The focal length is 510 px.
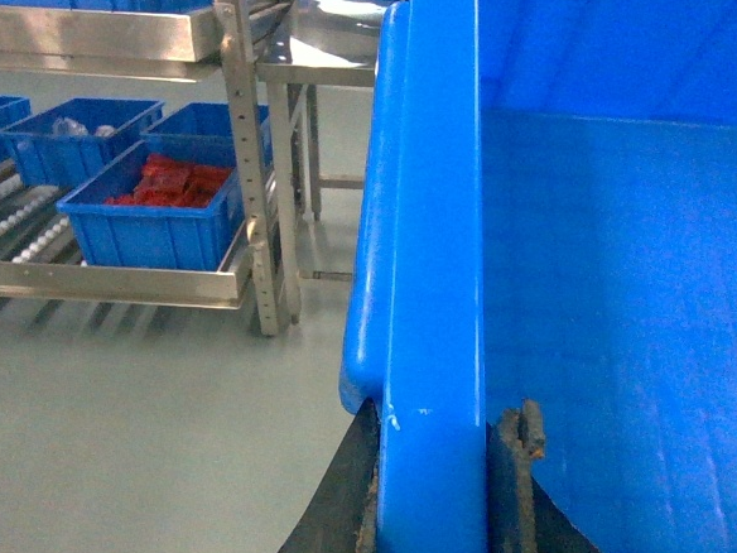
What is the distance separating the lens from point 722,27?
251 millimetres

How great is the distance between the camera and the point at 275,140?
1.160 metres

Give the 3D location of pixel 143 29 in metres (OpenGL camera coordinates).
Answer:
(-0.371, 0.407, -0.854)

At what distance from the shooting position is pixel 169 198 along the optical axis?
1335 mm

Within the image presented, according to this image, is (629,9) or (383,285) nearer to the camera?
(383,285)

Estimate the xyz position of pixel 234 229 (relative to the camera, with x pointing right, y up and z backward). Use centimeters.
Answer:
(-33.5, 11.8, -127.7)

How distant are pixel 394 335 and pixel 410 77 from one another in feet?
0.183

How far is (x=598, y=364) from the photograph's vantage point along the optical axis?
244 millimetres

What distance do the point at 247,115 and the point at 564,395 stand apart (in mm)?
965

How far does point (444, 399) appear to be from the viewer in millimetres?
76

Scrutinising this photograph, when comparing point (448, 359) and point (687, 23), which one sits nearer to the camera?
point (448, 359)

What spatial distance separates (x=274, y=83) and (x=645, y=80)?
915 millimetres

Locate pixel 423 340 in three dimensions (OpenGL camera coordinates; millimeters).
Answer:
(9, -10, -80)

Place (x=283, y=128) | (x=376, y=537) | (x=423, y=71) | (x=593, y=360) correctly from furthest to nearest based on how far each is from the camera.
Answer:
(x=283, y=128), (x=593, y=360), (x=423, y=71), (x=376, y=537)

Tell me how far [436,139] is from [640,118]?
10.48 inches

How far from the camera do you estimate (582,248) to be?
27.1 cm

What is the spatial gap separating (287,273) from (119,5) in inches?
27.32

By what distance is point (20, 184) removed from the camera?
5.221 feet

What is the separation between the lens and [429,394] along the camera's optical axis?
0.077m

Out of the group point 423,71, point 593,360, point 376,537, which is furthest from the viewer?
point 593,360

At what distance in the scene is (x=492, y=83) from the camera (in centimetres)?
29.5

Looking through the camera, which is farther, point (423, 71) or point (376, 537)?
point (423, 71)

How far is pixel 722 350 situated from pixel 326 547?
0.260 meters
